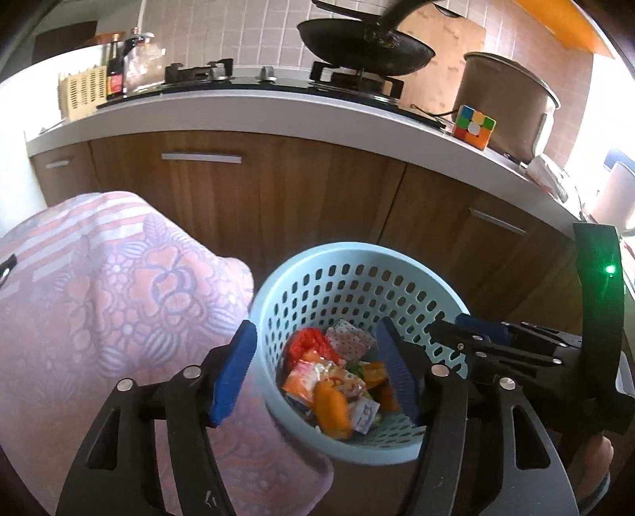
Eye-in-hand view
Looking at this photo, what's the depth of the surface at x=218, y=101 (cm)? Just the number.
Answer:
24.8
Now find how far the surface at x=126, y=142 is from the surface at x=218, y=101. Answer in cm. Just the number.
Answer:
20.5
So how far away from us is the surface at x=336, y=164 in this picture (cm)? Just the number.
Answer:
31.4
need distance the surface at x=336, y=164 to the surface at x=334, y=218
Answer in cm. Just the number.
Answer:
9.2
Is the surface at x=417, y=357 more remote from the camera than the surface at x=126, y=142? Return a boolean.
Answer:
false
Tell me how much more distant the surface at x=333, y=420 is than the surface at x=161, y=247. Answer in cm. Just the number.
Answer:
6.6
